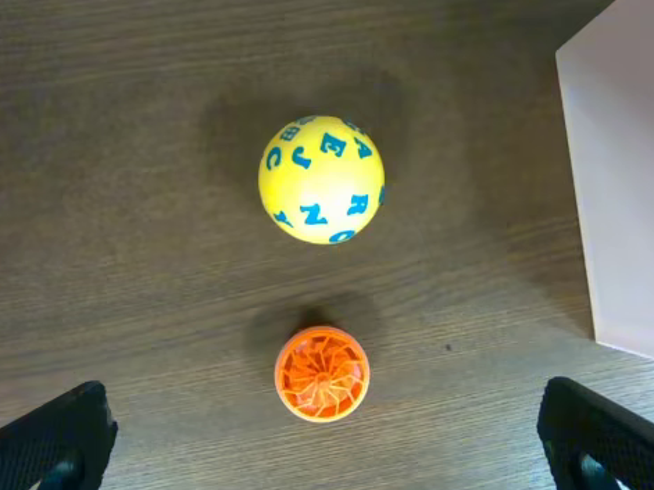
camera range to point (x=329, y=235) ... 0.23 m
camera range to point (x=400, y=68) ... 0.28 m
camera range to point (x=17, y=38) ... 0.27 m
camera range to point (x=538, y=364) ... 0.27 m
camera range to point (x=125, y=407) ... 0.27 m
camera range to point (x=467, y=124) ... 0.28 m
